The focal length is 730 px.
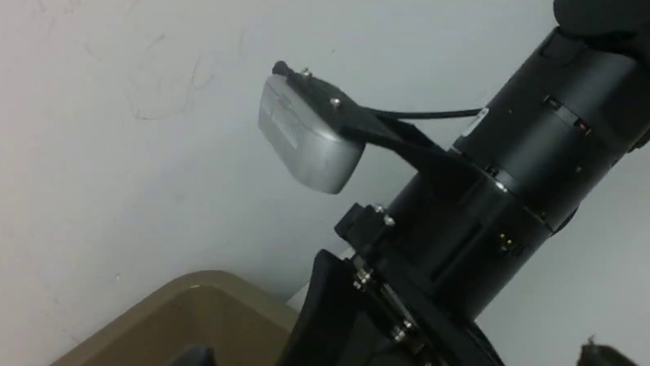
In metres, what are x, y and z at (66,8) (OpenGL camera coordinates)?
(-0.126, 0.085, -0.376)

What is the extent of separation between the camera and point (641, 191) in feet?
2.07

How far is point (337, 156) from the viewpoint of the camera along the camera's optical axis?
259mm

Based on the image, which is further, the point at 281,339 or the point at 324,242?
the point at 324,242

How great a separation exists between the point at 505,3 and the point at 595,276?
264 mm

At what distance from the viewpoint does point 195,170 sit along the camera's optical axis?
0.47 meters

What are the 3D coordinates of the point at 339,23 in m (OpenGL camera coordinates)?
(0.011, 0.111, -0.517)

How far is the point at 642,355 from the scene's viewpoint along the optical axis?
491 millimetres

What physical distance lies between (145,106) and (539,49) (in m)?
0.23

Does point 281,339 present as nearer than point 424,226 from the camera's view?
No

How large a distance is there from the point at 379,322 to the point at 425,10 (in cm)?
36.1

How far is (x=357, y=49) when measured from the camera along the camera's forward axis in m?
0.54

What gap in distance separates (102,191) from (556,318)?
327 millimetres

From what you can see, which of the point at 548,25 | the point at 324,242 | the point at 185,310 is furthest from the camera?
the point at 548,25

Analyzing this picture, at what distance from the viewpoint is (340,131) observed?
0.845ft

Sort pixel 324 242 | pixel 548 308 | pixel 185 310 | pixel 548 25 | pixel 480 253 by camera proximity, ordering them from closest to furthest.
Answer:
pixel 480 253 < pixel 185 310 < pixel 548 308 < pixel 324 242 < pixel 548 25

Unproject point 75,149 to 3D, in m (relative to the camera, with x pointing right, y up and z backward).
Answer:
(-0.132, 0.017, -0.404)

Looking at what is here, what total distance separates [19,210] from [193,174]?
0.11 meters

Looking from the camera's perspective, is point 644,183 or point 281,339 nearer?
point 281,339

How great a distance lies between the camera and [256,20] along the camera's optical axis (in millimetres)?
463

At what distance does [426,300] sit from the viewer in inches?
10.65

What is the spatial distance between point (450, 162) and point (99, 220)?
23.5 centimetres

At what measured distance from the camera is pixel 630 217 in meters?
0.60
